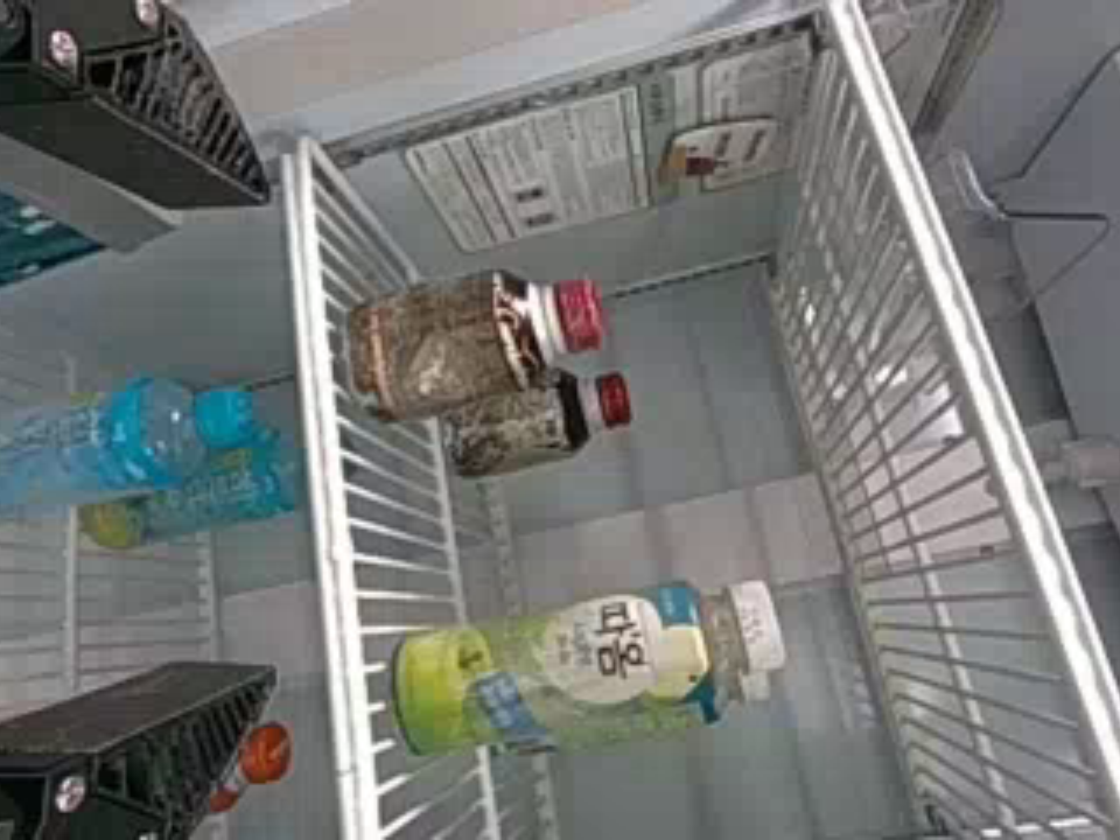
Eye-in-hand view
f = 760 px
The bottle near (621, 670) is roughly 0.068 meters across.
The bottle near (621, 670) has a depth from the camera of 0.333 meters.
